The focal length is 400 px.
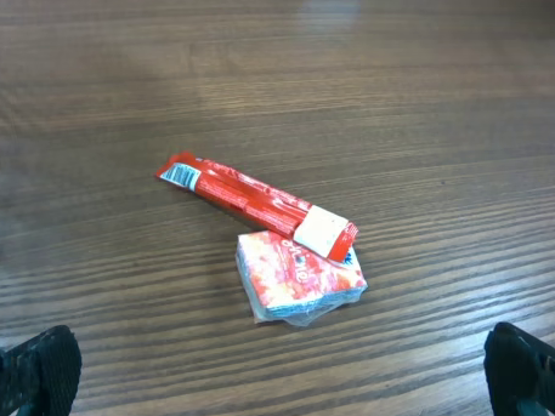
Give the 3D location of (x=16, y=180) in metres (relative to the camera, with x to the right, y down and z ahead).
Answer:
(-0.182, -0.020, 0.276)

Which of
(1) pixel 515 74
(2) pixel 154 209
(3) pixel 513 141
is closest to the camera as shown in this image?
(2) pixel 154 209

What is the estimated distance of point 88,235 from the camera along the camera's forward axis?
0.26 meters

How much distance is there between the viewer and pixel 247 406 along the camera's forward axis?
22.4 cm

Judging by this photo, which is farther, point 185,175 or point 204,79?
point 204,79

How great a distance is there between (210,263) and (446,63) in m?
0.35

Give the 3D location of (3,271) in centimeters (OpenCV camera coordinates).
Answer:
(-16.8, 3.9, 24.2)

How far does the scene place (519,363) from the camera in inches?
3.10

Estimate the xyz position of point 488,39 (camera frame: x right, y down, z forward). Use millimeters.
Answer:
(265, -212, 485)

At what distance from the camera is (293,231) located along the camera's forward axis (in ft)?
0.82

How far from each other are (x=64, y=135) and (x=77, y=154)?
0.02m

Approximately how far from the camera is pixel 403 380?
0.24 m

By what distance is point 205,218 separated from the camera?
0.28 m

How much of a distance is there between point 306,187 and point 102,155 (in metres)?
0.16

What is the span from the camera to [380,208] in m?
0.32

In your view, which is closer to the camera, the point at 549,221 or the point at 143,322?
the point at 143,322

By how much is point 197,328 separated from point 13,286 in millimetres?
113

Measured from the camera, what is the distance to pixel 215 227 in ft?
0.92

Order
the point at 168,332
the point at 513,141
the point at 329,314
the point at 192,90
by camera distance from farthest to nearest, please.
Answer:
the point at 513,141, the point at 192,90, the point at 329,314, the point at 168,332

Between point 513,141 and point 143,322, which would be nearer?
point 143,322

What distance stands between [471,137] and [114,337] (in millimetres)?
352

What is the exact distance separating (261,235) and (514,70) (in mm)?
396

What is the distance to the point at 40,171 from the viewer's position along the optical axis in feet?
0.93
